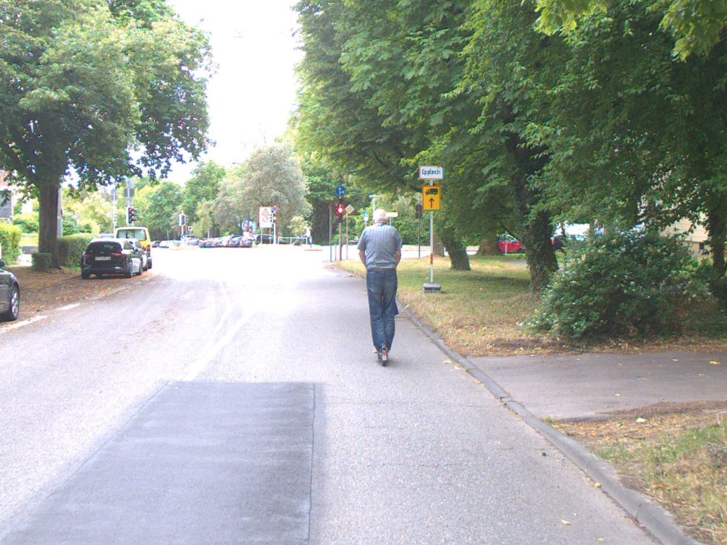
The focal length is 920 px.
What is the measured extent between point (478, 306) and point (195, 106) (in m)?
18.5

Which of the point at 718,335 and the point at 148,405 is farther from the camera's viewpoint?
the point at 718,335

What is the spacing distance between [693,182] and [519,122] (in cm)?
378

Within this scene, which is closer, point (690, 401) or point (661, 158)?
point (690, 401)

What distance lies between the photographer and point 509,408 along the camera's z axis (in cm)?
879

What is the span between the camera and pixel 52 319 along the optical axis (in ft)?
56.5

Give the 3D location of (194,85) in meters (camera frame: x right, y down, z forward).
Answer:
(-6.00, -6.35, 32.34)

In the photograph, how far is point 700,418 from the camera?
8.02m

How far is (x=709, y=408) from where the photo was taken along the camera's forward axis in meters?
8.30

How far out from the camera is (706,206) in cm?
1333

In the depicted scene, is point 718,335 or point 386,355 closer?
point 386,355

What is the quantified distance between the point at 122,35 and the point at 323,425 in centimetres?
1551

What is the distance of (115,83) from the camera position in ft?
70.7

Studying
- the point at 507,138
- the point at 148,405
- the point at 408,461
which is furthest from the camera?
the point at 507,138

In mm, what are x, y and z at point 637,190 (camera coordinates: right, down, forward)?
(4091, -1172, 13857)

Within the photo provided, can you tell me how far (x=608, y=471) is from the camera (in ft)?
19.9

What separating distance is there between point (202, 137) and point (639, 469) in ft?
105

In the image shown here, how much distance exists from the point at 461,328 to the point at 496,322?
25.4 inches

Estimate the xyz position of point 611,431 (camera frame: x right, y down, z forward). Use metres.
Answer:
(2.08, 1.28, 7.87)

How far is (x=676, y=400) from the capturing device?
8.73 m

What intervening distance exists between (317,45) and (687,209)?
778 inches

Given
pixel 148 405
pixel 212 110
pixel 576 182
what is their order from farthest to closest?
1. pixel 212 110
2. pixel 576 182
3. pixel 148 405

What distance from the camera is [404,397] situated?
30.3 feet
